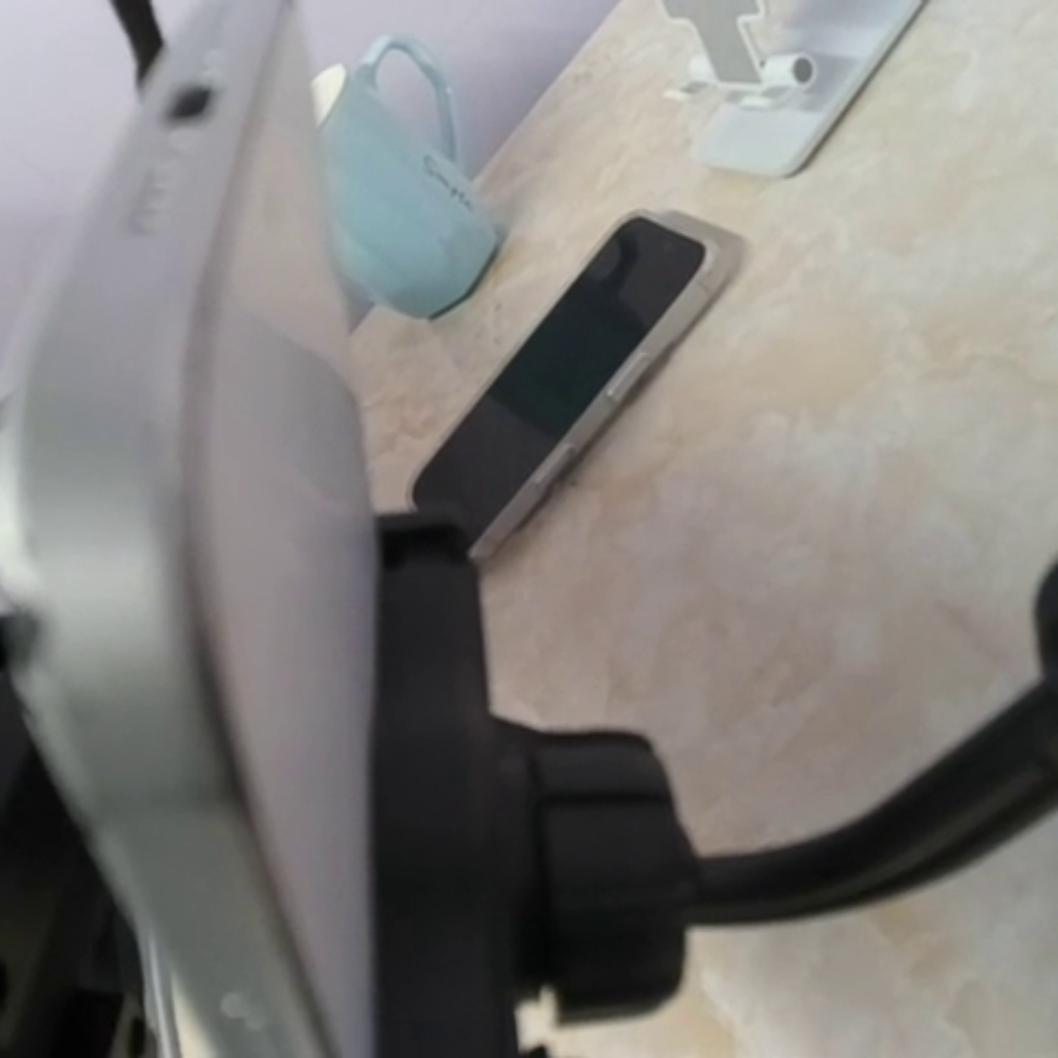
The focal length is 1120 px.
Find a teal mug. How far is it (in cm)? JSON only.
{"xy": [413, 232], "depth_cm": 50.1}
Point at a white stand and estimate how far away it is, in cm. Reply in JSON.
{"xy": [785, 100], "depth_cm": 38.5}
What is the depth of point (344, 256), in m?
0.51
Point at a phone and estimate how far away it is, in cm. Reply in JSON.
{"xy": [664, 265], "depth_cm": 39.5}
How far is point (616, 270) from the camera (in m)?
0.42
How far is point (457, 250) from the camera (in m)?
0.52
